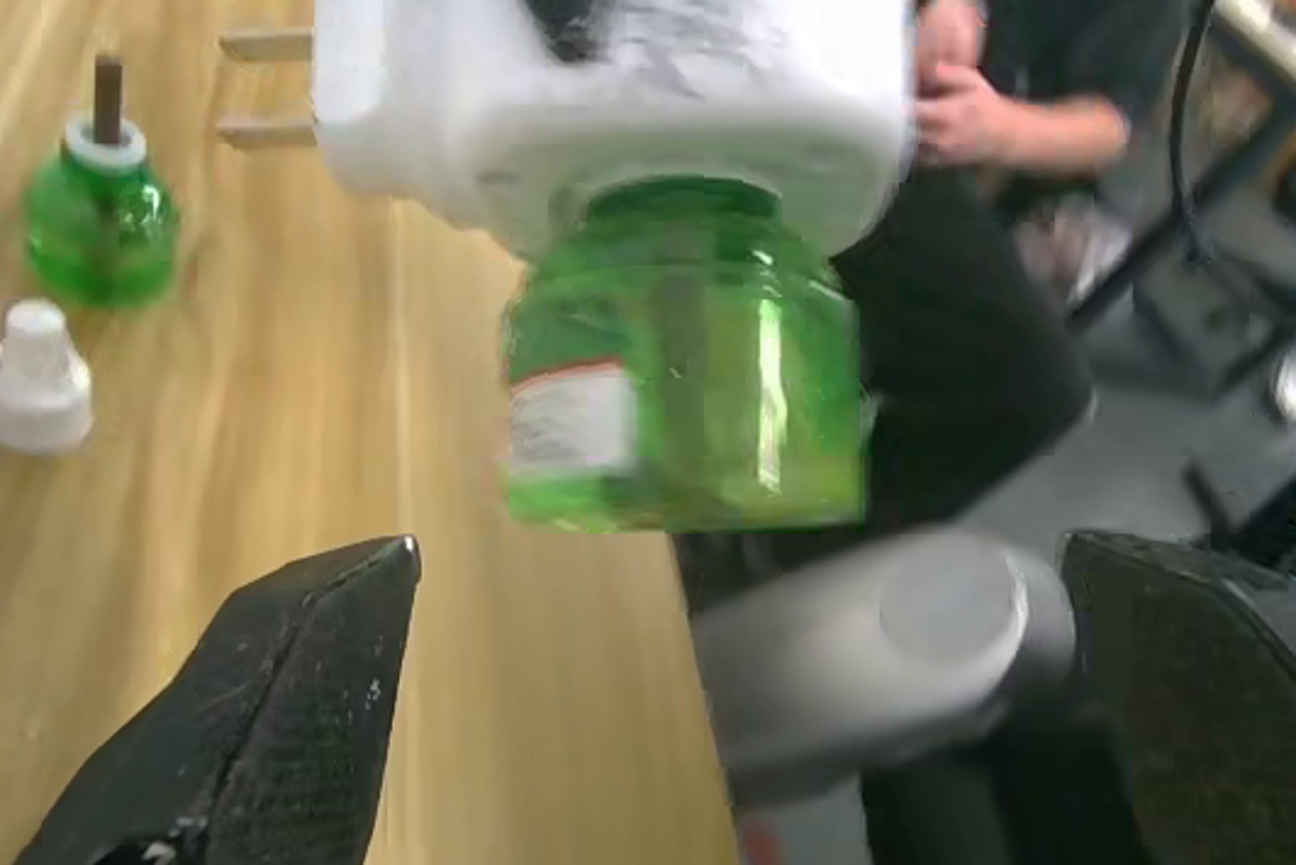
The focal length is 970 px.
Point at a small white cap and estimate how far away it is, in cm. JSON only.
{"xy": [37, 378], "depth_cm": 26.3}
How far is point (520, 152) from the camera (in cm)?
10.1
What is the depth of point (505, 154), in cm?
10.2
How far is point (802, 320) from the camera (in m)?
0.108
